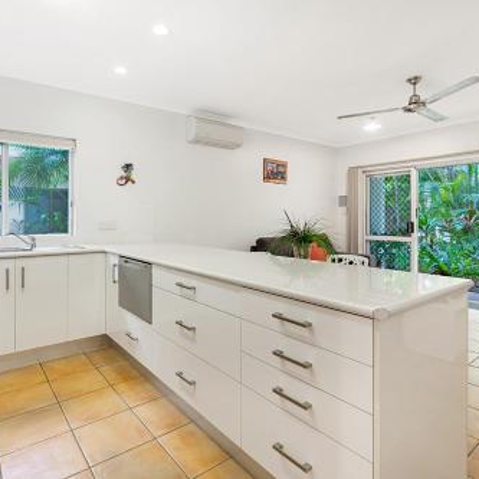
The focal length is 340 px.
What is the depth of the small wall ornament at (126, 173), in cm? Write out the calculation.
Edges: (125, 162), (125, 185)
True span ≈ 23.9 cm
Span in the image = 185 - 162 = 23 px
Depth = focal length * true span / span in the image = 340 * 23.9 / 23 = 353.3 cm
